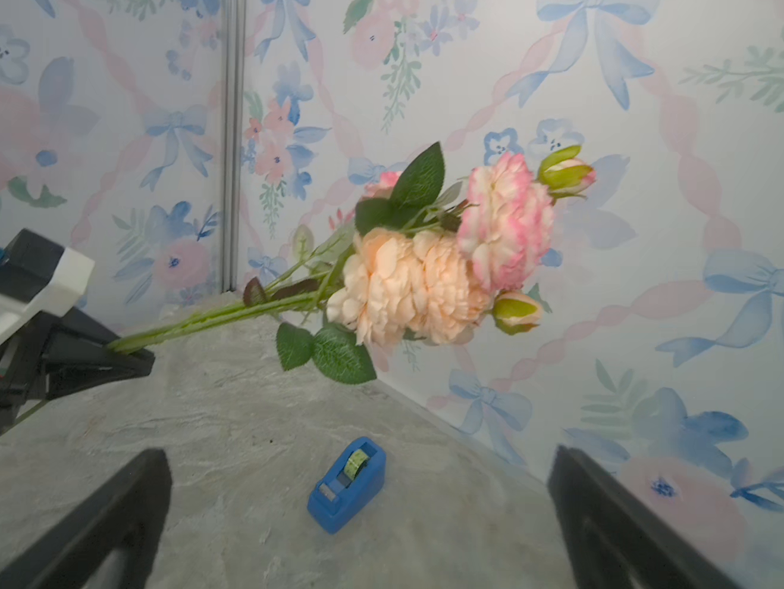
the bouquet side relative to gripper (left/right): Right.
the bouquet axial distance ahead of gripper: 13 centimeters.
